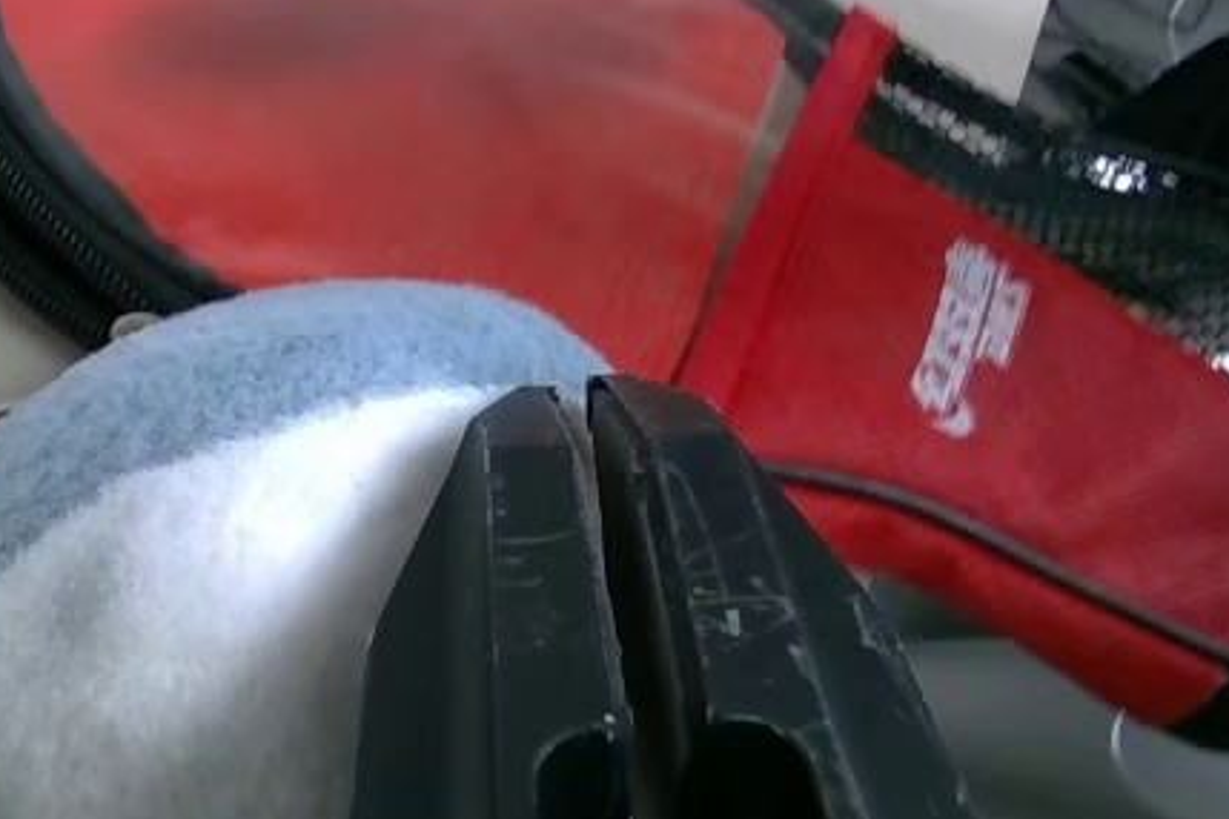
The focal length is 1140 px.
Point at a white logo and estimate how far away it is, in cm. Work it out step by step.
Position in the image: (984, 302)
Edge pixels: (931, 330), (1013, 354)
Span in pixels = √((1013 − 931)² + (354 − 330)²) = 85 px
True span ≈ 1.4 cm
Distance from the camera = focal length × true span ÷ span in pixels = 1140 × 1.4 ÷ 85 = 18.8 cm
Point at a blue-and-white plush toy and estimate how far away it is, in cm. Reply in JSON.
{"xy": [84, 717], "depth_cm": 7.9}
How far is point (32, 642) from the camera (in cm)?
8.3
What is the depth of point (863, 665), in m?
0.062
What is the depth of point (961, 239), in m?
0.191
